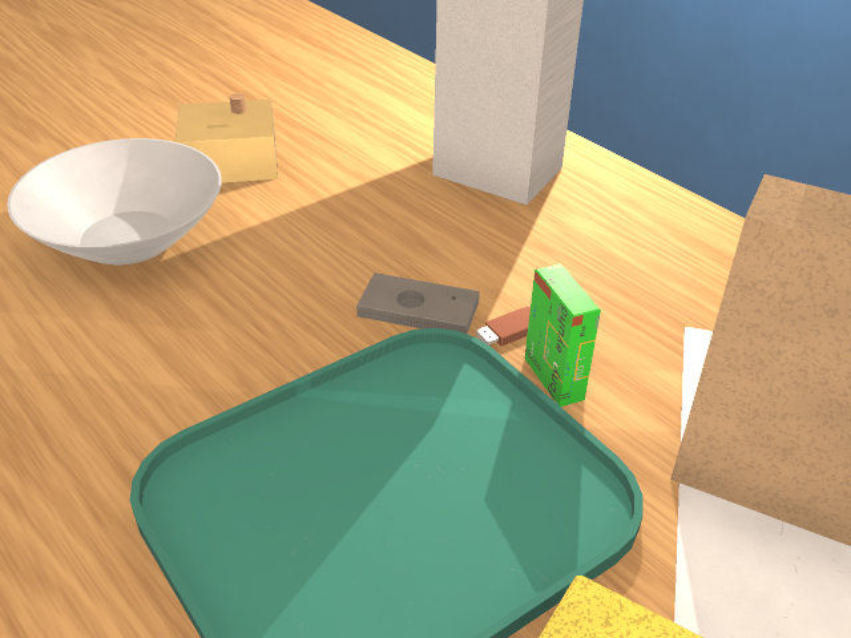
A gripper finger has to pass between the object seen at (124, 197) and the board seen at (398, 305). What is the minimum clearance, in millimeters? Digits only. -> 126
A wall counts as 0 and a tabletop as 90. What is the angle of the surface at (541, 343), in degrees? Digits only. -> 0
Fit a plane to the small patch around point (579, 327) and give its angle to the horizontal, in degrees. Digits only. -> 90
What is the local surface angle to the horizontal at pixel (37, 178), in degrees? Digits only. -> 55
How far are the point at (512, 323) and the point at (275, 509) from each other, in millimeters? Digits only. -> 207
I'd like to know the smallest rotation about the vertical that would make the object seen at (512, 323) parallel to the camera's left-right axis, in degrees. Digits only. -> 31
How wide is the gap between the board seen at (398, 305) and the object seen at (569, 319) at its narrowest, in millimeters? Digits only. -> 43
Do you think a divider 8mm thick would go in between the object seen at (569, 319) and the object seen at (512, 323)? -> yes
